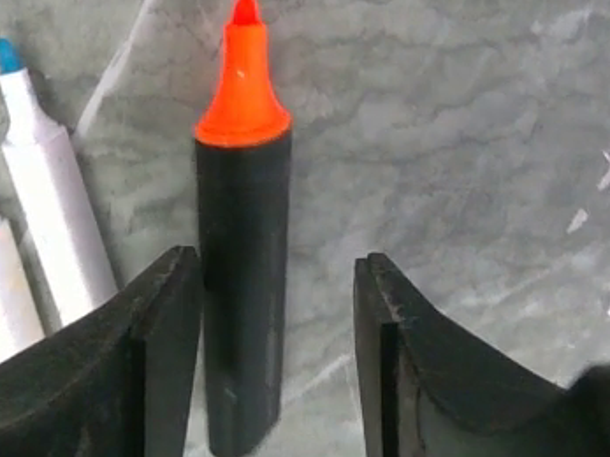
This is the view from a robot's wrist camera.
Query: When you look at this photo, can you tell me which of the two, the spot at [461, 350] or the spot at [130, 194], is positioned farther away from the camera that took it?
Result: the spot at [130, 194]
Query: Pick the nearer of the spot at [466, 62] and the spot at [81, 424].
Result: the spot at [81, 424]
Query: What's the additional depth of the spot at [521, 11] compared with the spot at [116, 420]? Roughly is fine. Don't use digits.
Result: nine centimetres
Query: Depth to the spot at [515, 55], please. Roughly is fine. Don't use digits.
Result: eighteen centimetres
